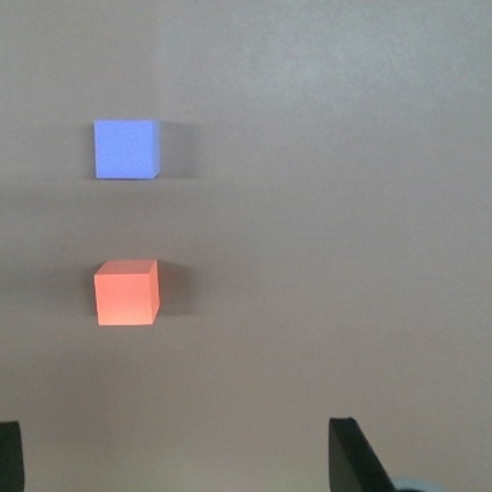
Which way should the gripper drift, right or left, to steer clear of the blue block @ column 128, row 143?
right
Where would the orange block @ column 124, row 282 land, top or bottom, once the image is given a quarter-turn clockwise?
top
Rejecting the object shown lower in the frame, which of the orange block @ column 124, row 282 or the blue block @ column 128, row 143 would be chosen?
the blue block
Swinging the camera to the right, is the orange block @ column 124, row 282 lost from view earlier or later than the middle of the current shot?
earlier
